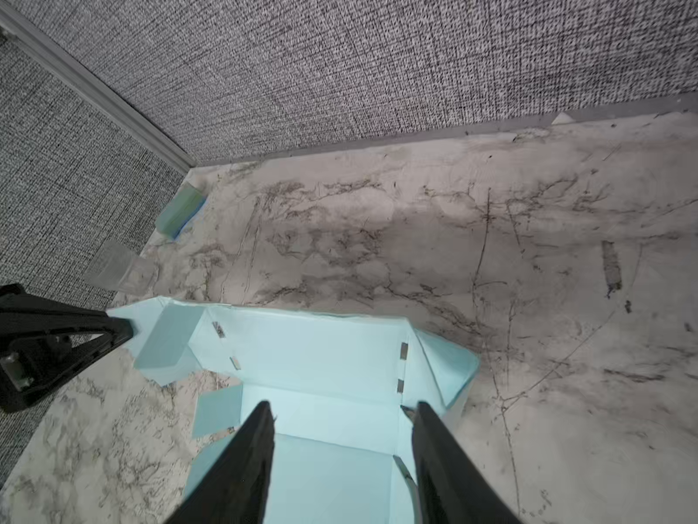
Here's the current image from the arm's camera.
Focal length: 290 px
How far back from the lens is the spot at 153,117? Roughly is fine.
~0.67 metres
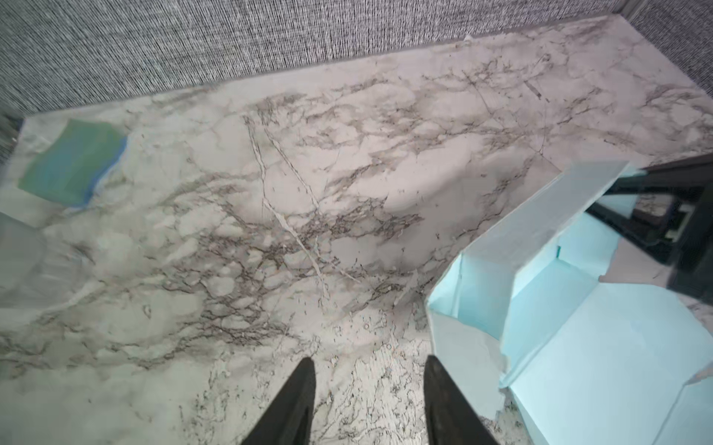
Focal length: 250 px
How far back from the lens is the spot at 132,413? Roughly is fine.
~0.24 metres
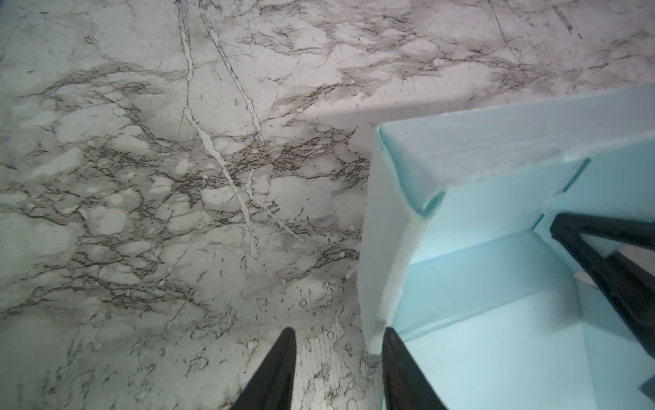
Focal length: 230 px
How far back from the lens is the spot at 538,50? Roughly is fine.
~0.28 metres
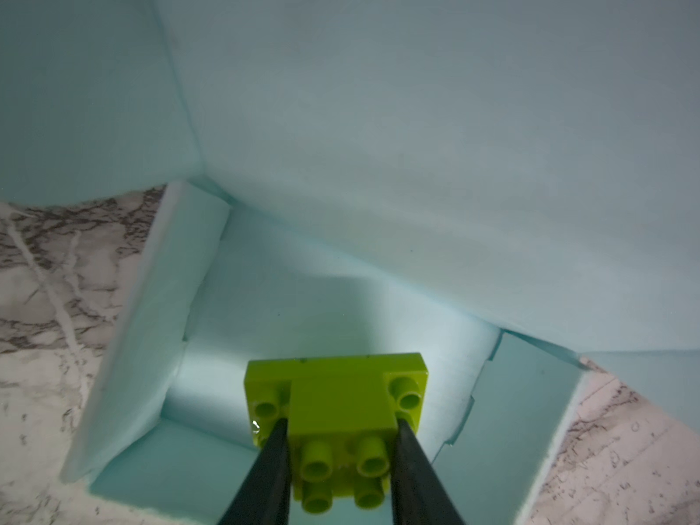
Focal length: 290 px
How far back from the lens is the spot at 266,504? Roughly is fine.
~0.06 metres
